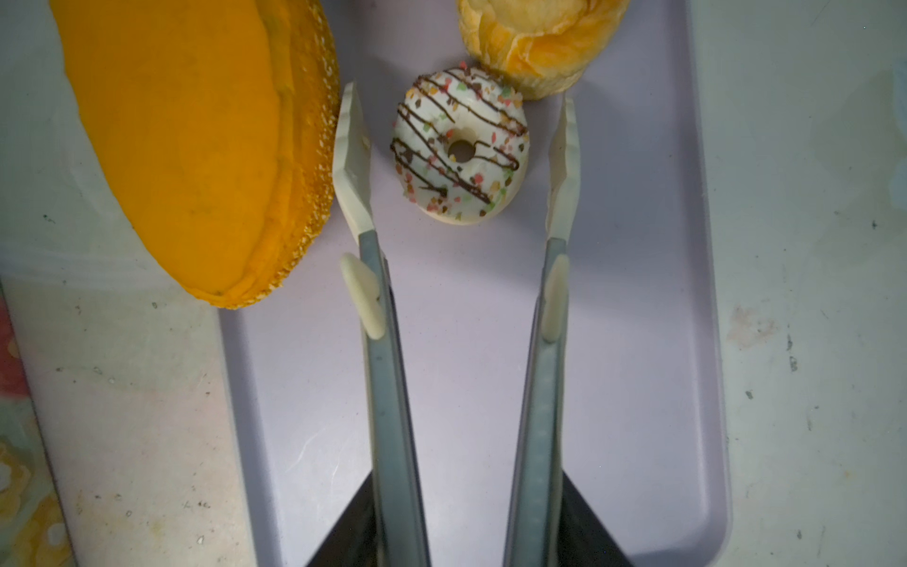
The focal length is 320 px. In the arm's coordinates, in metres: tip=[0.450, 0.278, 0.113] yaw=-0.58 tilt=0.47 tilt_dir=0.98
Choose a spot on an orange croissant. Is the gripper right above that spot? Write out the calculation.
Orange croissant: at (534, 40)
Going straight down, the gripper lands at: (456, 390)
Offset right in the picture ≈ 0.035 m
Offset up in the picture ≈ 0.157 m
Picture right, in the arm's axes = (cos(yaw), sin(yaw)) = (cos(-0.58), sin(-0.58)) = (0.836, -0.548)
Picture up, in the arm's axes = (-sin(yaw), cos(yaw)) = (0.548, 0.836)
Move = offset right × picture right + offset up × picture up = 0.035 × (0.836, -0.548) + 0.157 × (0.548, 0.836) = (0.115, 0.112) m
Target = tip + move = (0.450, 0.278) + (0.115, 0.112) = (0.565, 0.390) m
Distance to move = √(0.115² + 0.112²) = 0.161 m
Lined up (within 0.02 m)? 0.161 ≥ 0.02, so no
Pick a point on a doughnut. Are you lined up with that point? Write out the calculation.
Doughnut: at (461, 133)
Going straight down, the gripper lands at: (456, 390)
Offset right in the picture ≈ 0.003 m
Offset up in the picture ≈ 0.124 m
Picture right, in the arm's axes = (cos(yaw), sin(yaw)) = (cos(-0.58), sin(-0.58)) = (0.836, -0.548)
Picture up, in the arm's axes = (-sin(yaw), cos(yaw)) = (0.548, 0.836)
Move = offset right × picture right + offset up × picture up = 0.003 × (0.836, -0.548) + 0.124 × (0.548, 0.836) = (0.070, 0.102) m
Target = tip + move = (0.450, 0.278) + (0.070, 0.102) = (0.520, 0.380) m
Distance to move = √(0.070² + 0.102²) = 0.124 m
Lined up (within 0.02 m)? 0.124 ≥ 0.02, so no
